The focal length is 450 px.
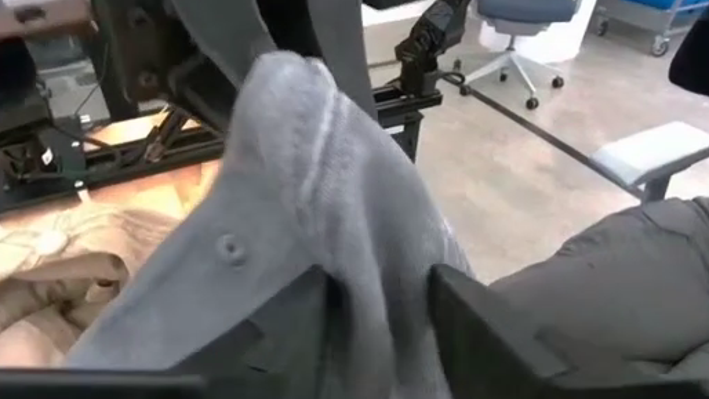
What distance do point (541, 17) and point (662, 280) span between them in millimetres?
2698

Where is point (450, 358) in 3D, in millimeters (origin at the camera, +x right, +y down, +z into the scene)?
(19, 32, 90)

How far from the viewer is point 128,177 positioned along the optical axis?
614 mm

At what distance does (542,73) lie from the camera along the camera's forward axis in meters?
3.372

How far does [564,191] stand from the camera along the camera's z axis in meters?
2.236

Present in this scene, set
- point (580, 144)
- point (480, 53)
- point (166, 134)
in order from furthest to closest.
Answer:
point (480, 53) > point (580, 144) > point (166, 134)

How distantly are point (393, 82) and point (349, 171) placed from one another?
82.8 cm

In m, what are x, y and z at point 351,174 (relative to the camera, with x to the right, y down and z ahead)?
(-0.001, -0.005, 0.100)

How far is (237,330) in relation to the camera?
2.74 inches

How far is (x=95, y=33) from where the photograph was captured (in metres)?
0.112

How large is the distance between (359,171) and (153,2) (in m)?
0.062

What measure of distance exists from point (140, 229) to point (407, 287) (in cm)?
23.0

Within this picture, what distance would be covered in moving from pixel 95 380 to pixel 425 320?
8.2cm

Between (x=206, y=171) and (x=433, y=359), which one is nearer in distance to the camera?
(x=433, y=359)

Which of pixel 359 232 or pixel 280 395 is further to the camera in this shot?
pixel 359 232

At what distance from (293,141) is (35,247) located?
0.238m

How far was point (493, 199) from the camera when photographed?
2.155 metres

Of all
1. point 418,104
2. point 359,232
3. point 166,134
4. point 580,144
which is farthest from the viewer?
point 580,144

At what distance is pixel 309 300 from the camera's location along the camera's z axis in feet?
0.277

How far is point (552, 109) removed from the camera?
2.939 m

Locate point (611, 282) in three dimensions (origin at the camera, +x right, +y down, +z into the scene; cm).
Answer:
(38.0, 12.3, 66.9)

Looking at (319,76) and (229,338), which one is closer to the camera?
(229,338)

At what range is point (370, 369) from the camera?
9.9 cm
